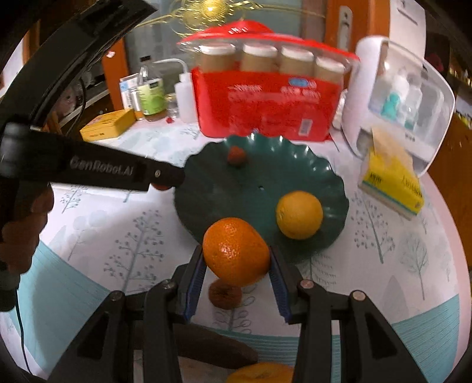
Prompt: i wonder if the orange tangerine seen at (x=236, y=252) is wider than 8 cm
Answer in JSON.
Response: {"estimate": false}

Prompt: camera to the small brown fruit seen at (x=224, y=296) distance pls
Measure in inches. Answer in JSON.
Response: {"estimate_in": 5.7}

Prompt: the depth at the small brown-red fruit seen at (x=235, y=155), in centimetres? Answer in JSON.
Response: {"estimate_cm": 27.1}

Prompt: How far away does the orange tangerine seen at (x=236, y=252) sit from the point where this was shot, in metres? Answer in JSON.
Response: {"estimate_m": 0.092}

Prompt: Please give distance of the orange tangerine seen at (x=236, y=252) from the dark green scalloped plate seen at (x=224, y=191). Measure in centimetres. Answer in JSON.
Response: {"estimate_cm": 16.5}

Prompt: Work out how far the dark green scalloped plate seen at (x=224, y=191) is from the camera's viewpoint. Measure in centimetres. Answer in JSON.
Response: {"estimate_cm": 25.1}

